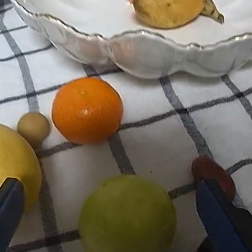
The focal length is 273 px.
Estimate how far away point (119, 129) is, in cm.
19.1
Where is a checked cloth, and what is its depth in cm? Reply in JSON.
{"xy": [246, 128], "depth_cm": 18.3}
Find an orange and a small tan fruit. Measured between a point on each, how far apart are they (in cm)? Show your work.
Orange: pixel (87, 110), depth ≈ 16.5 cm
Small tan fruit: pixel (34, 126), depth ≈ 17.7 cm
Difference across the image ≈ 3.9 cm
Depth difference = 17.7 - 16.5 = 1.2 cm
Straight-line distance = √(difference across the image² + depth difference²) = √(3.9² + 1.2²) = 4.1 cm
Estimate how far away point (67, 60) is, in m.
0.25
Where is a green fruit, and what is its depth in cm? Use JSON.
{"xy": [127, 223], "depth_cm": 10.6}
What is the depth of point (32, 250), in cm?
13.5
